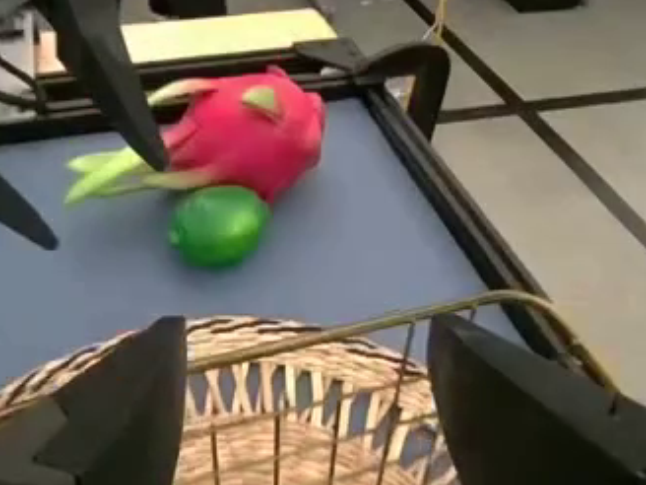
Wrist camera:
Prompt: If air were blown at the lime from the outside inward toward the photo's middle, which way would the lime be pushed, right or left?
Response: right

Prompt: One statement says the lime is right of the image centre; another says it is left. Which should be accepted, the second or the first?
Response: the second

